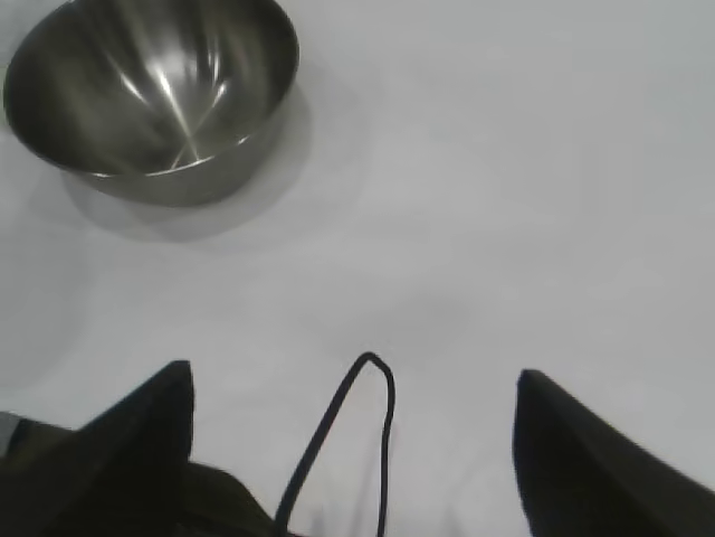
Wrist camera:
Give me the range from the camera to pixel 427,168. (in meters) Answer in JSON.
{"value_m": 0.504}
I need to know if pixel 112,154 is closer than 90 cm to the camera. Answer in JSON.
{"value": true}
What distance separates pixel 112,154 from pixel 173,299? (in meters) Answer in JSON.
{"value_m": 0.144}
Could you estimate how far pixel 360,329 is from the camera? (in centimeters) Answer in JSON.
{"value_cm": 40.7}
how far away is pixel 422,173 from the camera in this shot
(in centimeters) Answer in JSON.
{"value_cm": 50.1}
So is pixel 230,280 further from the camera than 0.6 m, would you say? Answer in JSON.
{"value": false}
